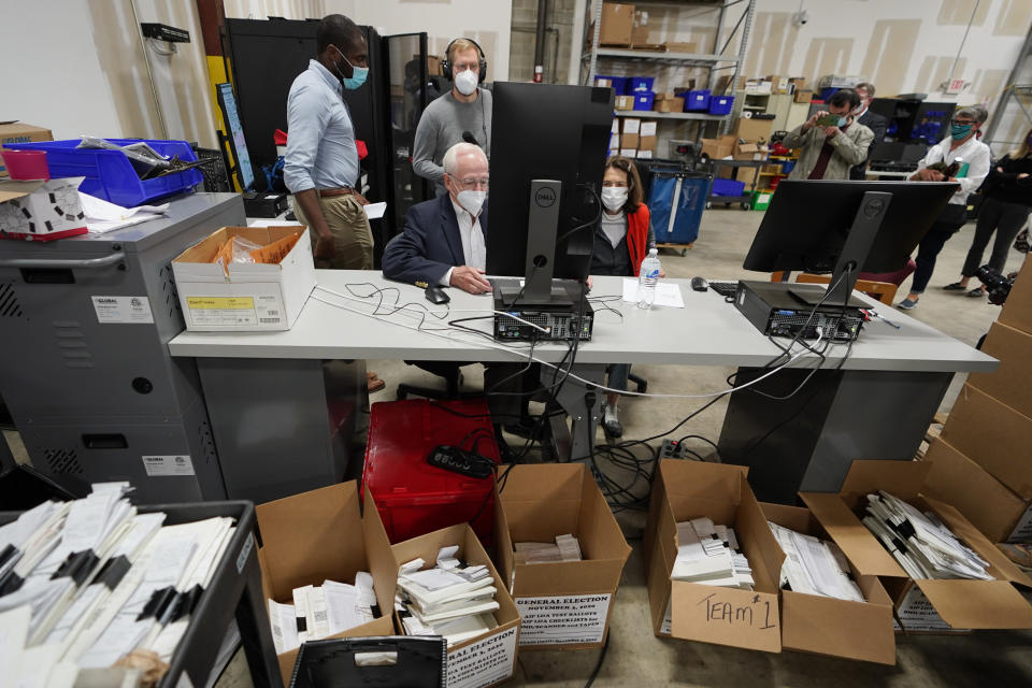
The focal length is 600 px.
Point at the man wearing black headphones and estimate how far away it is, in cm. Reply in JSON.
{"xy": [455, 113], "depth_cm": 305.0}
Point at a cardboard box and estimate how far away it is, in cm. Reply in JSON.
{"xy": [704, 599], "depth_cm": 147.9}
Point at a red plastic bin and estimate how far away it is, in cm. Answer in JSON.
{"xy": [424, 482], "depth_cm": 160.2}
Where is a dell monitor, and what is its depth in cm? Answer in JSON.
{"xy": [545, 185], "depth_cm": 146.3}
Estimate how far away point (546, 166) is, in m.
1.463
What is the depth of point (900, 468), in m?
1.778
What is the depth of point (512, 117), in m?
1.421
